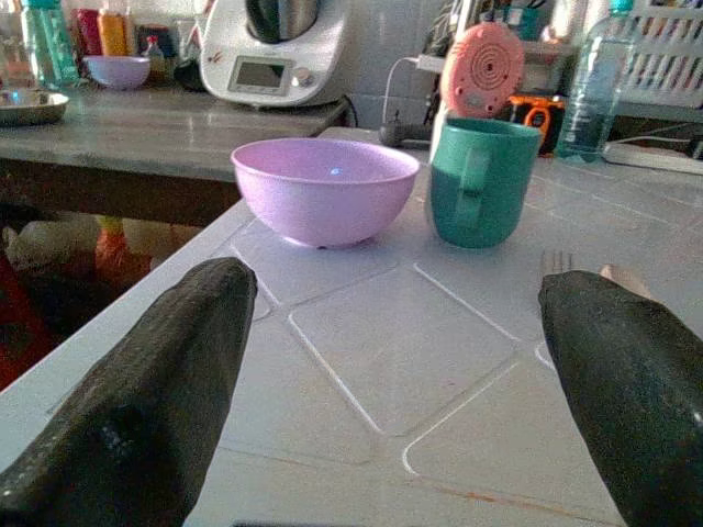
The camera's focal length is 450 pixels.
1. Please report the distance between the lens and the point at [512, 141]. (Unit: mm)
296mm
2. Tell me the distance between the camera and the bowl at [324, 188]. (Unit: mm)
280mm
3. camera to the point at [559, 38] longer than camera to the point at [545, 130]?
yes
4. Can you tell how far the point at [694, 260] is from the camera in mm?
375mm
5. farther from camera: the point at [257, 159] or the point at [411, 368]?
the point at [257, 159]
